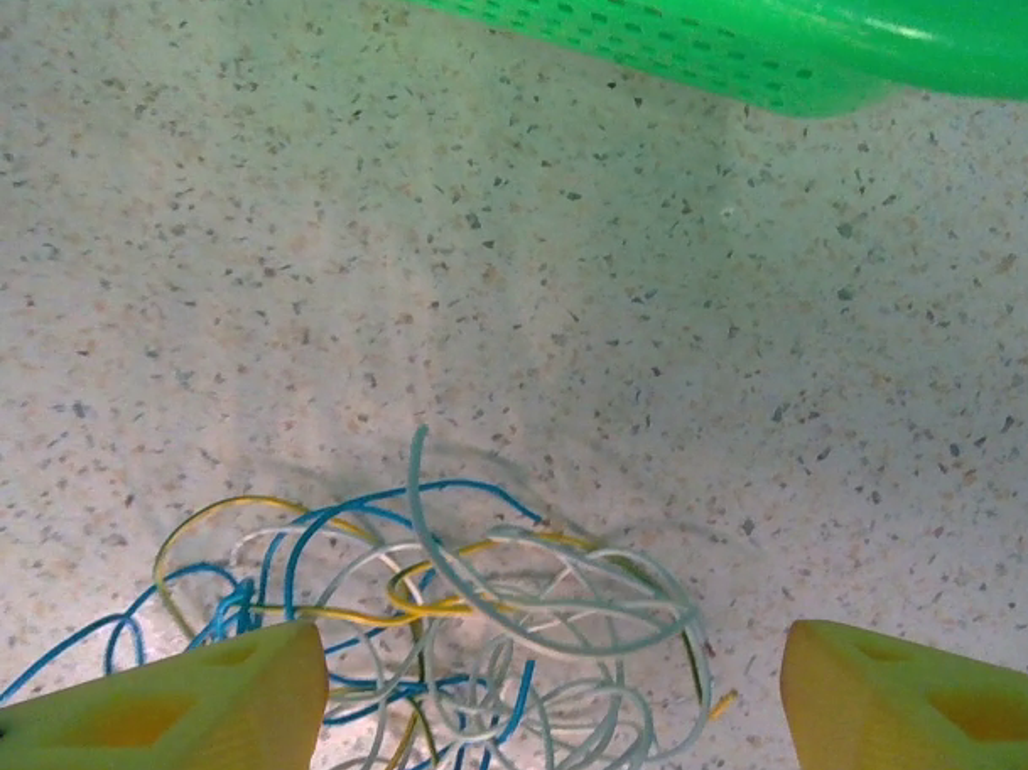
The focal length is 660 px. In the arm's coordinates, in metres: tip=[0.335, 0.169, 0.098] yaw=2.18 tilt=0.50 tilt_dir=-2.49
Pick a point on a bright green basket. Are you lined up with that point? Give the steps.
Bright green basket: pixel (849, 53)
Going straight down, the gripper lands at: (557, 552)
Error right in the image ≈ 0.040 m
Error up in the image ≈ 0.082 m
Image right, in the arm's axes = (cos(yaw), sin(yaw)) = (cos(2.18), sin(2.18)) = (-0.572, 0.820)
Image up, in the arm's axes = (-sin(yaw), cos(yaw)) = (-0.820, -0.572)
Move = error right × image right + error up × image up = 0.040 × (-0.572, 0.820) + 0.082 × (-0.820, -0.572) = (-0.090, -0.014) m
Goal = tip + move = (0.335, 0.169) + (-0.090, -0.014) = (0.245, 0.155) m
Length of the move = √((-0.090)² + (-0.014)²) = 0.091 m
Lined up (within 0.02 m)? 0.091 ≥ 0.02, so no
